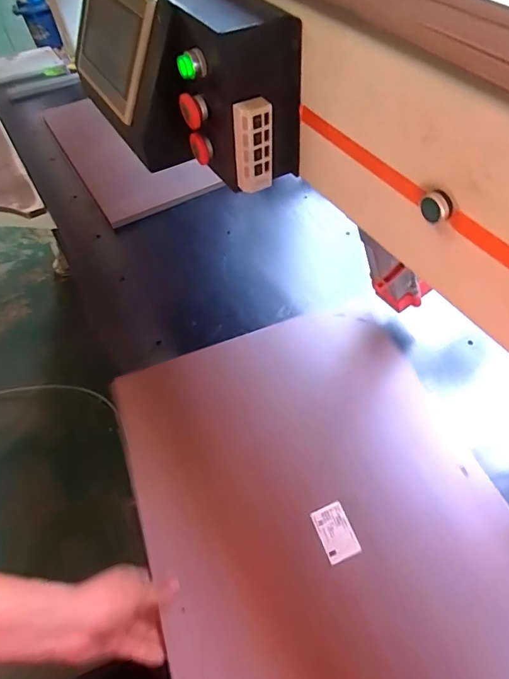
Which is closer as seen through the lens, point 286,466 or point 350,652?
point 350,652

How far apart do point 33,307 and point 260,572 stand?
1612mm

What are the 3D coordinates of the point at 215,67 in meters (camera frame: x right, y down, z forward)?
(-0.041, -0.292, 0.468)

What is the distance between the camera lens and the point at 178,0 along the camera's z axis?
481mm

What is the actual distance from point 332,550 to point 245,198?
74.3 cm

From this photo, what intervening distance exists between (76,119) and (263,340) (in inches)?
33.32

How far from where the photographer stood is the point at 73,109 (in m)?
1.22

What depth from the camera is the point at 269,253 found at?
114.7cm

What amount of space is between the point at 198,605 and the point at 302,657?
5.09 inches

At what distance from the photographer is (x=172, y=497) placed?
2.099 feet

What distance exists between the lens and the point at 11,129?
1.20m

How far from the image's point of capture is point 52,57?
1401 millimetres

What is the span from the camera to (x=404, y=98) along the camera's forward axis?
0.42m

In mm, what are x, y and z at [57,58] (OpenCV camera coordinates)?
(-605, -872, 1381)

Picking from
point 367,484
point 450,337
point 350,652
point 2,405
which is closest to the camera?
point 350,652

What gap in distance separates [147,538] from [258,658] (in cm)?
18.1

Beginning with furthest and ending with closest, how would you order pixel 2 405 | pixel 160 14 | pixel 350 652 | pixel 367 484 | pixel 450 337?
pixel 2 405 > pixel 450 337 > pixel 367 484 > pixel 350 652 > pixel 160 14

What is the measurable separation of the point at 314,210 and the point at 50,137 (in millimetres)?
700

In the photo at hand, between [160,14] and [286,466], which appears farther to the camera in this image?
[286,466]

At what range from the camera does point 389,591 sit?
1.912ft

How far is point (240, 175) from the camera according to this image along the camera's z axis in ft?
1.76

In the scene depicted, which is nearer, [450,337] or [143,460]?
[143,460]

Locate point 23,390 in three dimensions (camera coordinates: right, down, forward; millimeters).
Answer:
(-760, 151, 1658)
